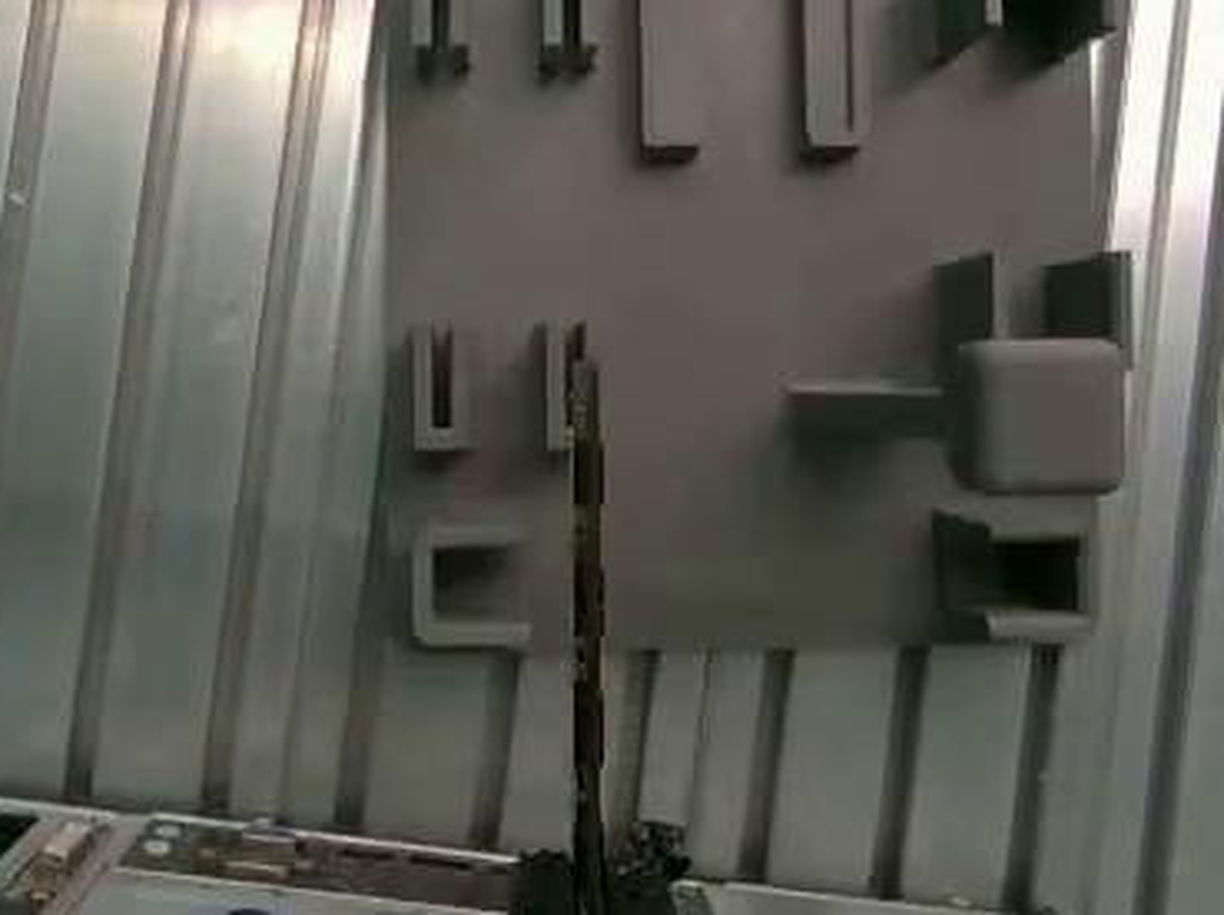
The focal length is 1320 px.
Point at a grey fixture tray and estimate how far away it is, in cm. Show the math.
Location: (767, 147)
Opposite edges: (388, 276), (1121, 280)
Span in the image = sqrt((1121 - 388)**2 + (280 - 276)**2) = 733 px
True span ~ 20.0 cm
Depth = focal length * true span / span in the image = 1320 * 20.0 / 733 = 36.0 cm
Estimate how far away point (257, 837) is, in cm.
36.2
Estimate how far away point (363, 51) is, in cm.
38.4
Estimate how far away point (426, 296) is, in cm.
37.7
